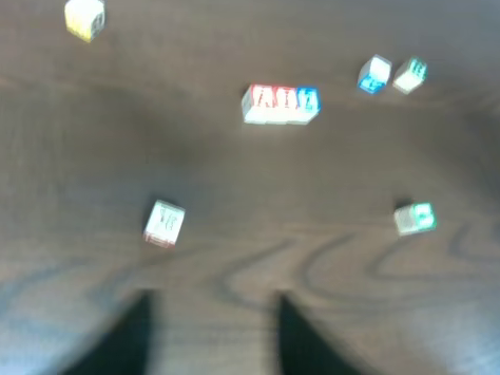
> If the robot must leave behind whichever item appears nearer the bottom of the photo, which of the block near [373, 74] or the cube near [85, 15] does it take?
the cube
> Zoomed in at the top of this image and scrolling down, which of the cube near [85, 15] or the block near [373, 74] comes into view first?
the cube
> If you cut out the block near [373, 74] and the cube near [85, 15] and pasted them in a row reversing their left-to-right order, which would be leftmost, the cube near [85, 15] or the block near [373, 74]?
the block
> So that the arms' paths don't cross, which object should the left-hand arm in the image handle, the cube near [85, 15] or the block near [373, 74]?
the cube
